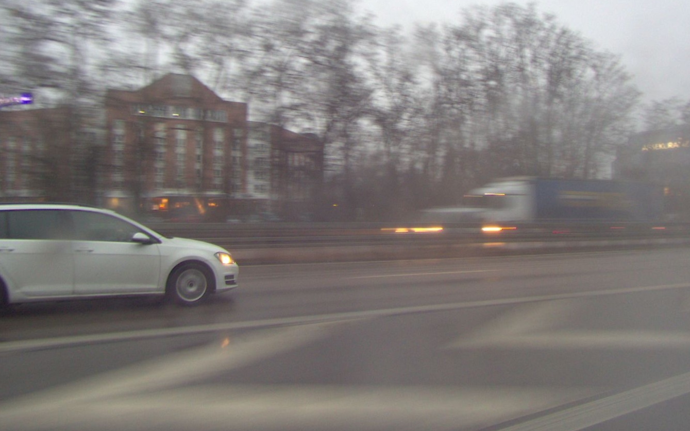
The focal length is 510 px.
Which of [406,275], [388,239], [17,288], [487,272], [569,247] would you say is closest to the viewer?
[17,288]

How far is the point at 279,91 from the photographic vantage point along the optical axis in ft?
134

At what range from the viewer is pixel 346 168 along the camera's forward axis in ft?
115

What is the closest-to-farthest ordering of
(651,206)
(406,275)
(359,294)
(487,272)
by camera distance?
(359,294) < (406,275) < (487,272) < (651,206)

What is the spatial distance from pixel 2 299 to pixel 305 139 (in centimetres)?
3168

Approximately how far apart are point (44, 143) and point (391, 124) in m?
25.6

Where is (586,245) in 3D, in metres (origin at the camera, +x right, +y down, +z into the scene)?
(9.87, 1.16, 21.21)

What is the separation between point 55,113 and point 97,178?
491 cm

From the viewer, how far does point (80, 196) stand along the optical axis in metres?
34.2

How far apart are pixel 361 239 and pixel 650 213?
3244cm

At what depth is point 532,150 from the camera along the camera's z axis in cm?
5422

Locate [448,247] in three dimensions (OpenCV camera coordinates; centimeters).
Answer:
(394, 117, 1958)

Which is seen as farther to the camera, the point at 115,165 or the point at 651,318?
the point at 115,165

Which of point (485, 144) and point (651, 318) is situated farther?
point (485, 144)

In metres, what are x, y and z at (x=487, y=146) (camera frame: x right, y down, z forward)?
(12.35, -5.78, 44.30)

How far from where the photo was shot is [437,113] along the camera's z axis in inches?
1843

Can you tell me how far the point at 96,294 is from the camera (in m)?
6.76

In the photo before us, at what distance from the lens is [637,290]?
9.50 m

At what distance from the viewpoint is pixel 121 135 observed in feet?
98.4

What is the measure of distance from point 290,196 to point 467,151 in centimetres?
1627

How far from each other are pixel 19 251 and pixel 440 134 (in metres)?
40.0

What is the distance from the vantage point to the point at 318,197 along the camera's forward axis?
139 ft

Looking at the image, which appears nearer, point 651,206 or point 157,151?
point 157,151
